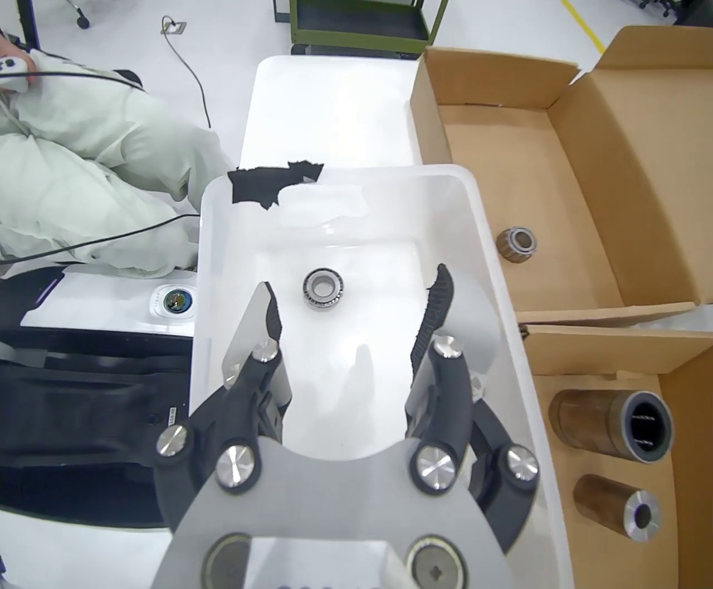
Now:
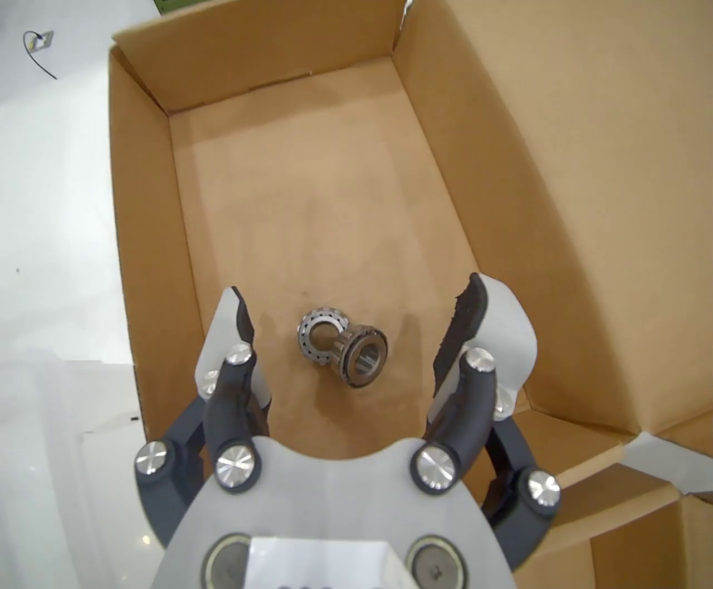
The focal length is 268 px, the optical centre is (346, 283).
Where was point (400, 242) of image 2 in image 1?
[553, 207]
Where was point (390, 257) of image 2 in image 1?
[548, 213]
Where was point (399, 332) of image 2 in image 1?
[553, 253]
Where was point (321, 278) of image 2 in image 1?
[508, 214]
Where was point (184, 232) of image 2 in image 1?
hidden
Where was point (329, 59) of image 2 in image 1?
[515, 101]
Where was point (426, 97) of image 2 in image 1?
[572, 135]
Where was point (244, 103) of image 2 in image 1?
[461, 110]
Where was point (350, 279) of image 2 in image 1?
[525, 219]
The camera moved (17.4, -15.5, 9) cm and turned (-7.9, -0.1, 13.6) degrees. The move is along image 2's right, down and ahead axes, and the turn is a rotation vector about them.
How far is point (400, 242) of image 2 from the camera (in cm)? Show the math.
Same point in image 1: (553, 207)
Lens distortion: too large to triangulate
Estimated depth ≈ 18.9 cm
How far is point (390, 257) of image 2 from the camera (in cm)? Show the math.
Same point in image 1: (548, 213)
Lens distortion: too large to triangulate
Estimated depth ≈ 18.7 cm
